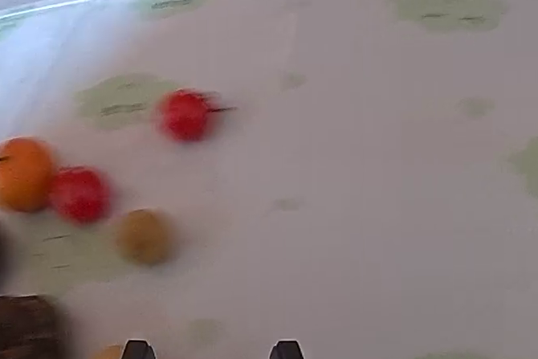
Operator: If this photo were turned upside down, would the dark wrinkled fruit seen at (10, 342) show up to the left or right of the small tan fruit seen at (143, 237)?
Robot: right
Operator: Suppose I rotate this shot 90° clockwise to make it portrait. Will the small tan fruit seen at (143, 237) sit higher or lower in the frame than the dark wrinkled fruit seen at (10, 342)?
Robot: lower
